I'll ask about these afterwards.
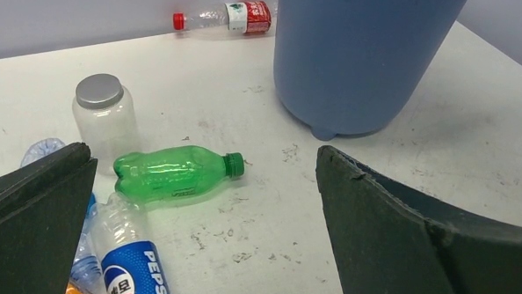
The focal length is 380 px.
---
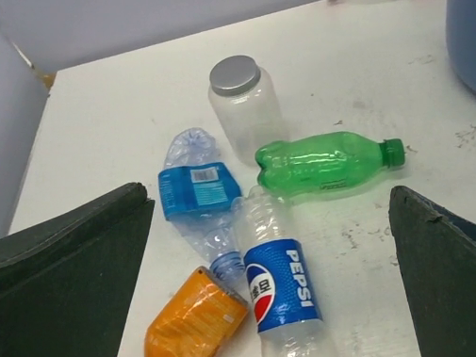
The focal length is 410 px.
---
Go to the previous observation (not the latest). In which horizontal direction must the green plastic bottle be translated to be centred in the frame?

Right

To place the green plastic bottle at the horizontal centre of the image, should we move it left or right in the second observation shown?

Left

